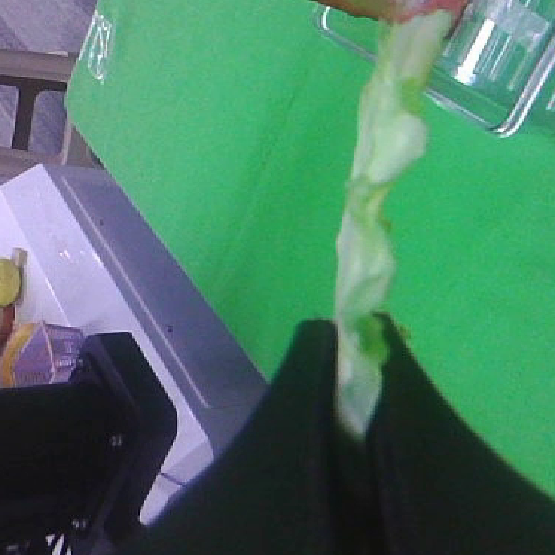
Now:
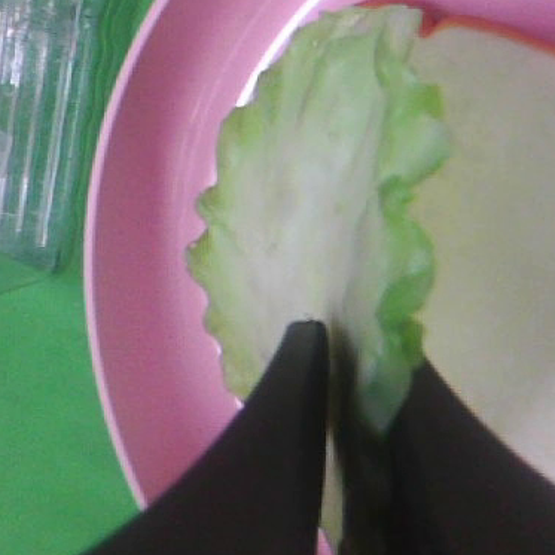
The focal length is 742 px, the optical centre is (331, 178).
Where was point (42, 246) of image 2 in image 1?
[553, 110]
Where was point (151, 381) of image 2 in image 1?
out of view
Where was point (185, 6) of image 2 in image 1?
out of view
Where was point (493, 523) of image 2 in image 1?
on the gripper
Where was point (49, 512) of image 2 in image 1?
[493, 308]
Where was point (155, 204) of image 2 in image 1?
out of view
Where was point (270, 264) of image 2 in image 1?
out of view
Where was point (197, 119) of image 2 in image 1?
out of view
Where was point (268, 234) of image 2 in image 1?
out of view
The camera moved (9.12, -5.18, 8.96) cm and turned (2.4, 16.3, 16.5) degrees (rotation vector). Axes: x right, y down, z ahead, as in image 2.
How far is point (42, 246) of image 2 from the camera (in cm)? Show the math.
Match in image 1: (553, 110)
Lens distortion: small
Corrected for the turn = (553, 110) rotated by (-2.4, -16.3, -16.5) degrees = (315, 115)
Disparity in x = 315 - 42 = 273 px
Pixels from centre = 315 - 331 = -16 px
Depth = (focal length · move right - pixels from centre · move ahead) / disparity = (742 · 9.12 - (-16) · 8.96) / 273 = (6767.04 - (-143.36)) / 273 = 6910.4 / 273 = 25.3 cm
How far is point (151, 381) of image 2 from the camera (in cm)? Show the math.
Match in image 1: out of view, so can't triangulate
Depth ≈ 20.3 cm
